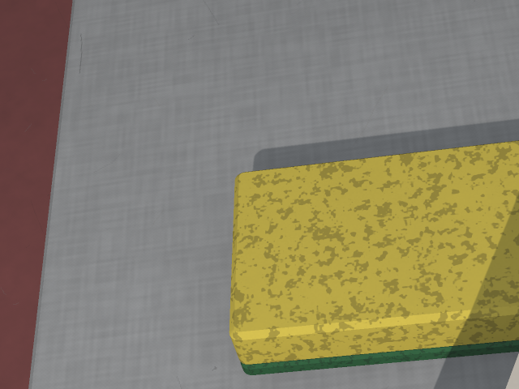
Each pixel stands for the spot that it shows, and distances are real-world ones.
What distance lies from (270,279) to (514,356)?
3.30 inches

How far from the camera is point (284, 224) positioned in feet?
1.414

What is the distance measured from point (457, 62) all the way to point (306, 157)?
7.4 centimetres

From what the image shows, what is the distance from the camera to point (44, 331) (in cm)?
45.3

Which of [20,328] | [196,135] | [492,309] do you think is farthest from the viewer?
[20,328]

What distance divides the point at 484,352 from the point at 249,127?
0.464 ft

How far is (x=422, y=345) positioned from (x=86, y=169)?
0.165 meters

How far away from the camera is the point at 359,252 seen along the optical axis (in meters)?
0.417

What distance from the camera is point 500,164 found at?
42.9 cm

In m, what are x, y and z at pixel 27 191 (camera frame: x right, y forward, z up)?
(-0.291, 1.568, 0.004)

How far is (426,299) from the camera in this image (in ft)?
1.312

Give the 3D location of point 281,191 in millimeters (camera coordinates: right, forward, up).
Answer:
(8, 440, 1)

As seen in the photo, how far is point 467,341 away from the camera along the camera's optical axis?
15.93 inches

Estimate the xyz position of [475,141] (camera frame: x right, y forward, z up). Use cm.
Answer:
(8.1, 47.1, 2.0)

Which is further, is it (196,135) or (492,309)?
(196,135)

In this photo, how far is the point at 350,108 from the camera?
0.494 m

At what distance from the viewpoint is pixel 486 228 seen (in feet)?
1.355

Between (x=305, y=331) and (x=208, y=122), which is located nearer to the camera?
(x=305, y=331)

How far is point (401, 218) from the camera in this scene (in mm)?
423

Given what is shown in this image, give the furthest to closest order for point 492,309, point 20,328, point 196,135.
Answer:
point 20,328, point 196,135, point 492,309

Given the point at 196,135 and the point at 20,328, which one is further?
the point at 20,328

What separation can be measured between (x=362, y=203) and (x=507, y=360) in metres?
0.072

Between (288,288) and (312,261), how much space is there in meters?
0.013
